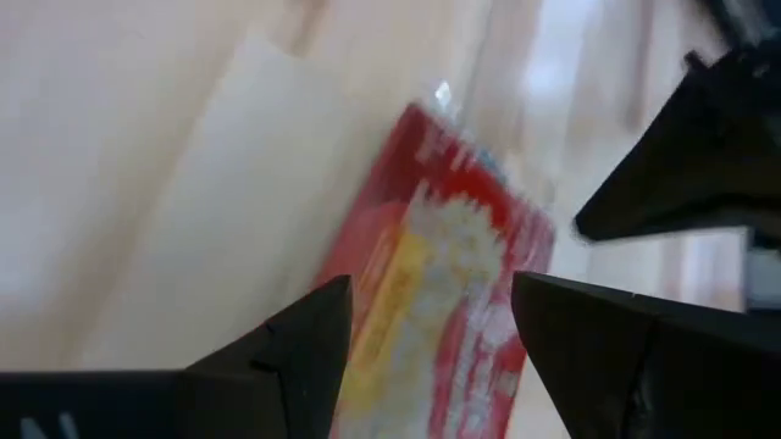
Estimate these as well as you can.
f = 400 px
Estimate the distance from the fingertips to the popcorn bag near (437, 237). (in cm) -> Close to 6.8 centimeters.
